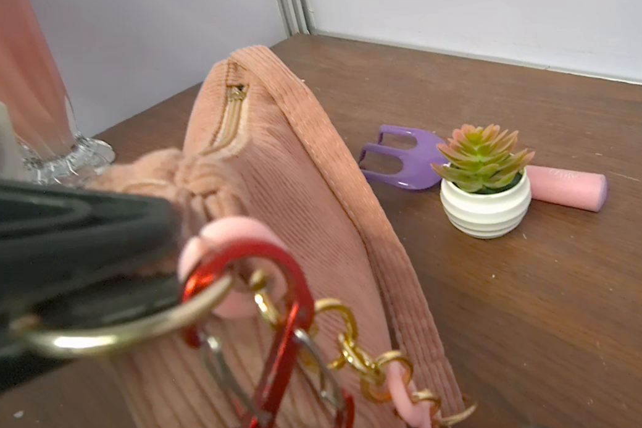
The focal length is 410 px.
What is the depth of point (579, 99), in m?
0.453
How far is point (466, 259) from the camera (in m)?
0.305
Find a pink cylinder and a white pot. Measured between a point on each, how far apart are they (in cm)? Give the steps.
Pink cylinder: pixel (571, 188), depth ≈ 31.3 cm
White pot: pixel (484, 217), depth ≈ 28.8 cm
Gap in the image plane ≈ 7.4 cm
Depth gap = 31.3 − 28.8 = 2.5 cm
Total distance = √(gap in the image plane² + depth gap²) = √(7.4² + 2.5²) = 7.8 cm
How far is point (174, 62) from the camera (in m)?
0.667
